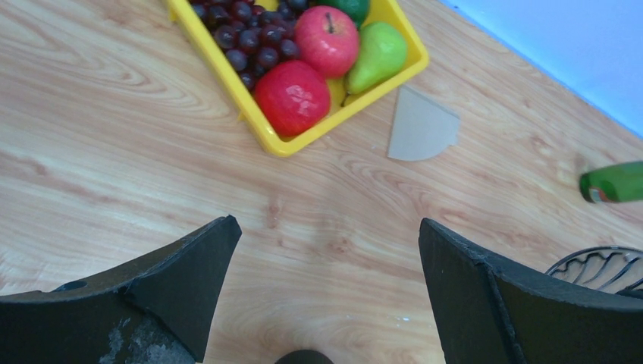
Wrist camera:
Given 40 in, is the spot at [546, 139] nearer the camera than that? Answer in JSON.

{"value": true}

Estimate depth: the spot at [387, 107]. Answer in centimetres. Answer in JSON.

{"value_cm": 45.0}

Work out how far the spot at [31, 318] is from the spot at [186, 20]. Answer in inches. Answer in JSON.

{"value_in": 12.2}

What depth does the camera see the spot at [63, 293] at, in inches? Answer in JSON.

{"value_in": 2.5}

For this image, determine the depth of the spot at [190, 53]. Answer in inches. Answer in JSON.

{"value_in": 13.9}

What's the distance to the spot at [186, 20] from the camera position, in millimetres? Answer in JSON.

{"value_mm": 295}

